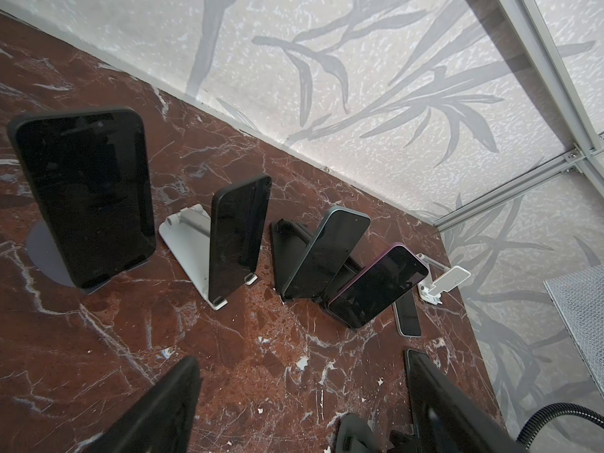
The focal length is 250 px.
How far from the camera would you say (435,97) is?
1.640 feet

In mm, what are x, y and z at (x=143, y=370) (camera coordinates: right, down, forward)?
(-156, 133, 253)

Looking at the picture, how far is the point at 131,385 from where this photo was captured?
24.4 centimetres

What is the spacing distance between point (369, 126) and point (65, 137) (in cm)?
50.8

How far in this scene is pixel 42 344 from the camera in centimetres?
22.2

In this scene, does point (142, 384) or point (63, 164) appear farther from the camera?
point (142, 384)

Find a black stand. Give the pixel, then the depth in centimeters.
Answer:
[287,255], 40.9 centimeters

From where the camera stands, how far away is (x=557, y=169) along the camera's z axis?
2.079ft

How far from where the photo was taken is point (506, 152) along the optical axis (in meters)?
0.627

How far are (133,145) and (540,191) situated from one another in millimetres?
905

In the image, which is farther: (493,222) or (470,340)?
(493,222)

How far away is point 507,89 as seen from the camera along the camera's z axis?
490 millimetres

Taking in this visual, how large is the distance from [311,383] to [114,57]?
21.51 inches

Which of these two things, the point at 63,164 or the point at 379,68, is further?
the point at 379,68

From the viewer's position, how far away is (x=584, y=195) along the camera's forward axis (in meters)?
0.599

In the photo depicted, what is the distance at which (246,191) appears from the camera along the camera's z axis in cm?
23.9

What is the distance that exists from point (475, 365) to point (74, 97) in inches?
35.41

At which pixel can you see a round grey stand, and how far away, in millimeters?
(45,254), 247 millimeters

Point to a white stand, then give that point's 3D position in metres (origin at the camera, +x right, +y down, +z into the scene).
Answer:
(190,245), at (-0.138, 0.022, 0.316)

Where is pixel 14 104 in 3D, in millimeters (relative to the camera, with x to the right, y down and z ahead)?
(-320, -127, 285)
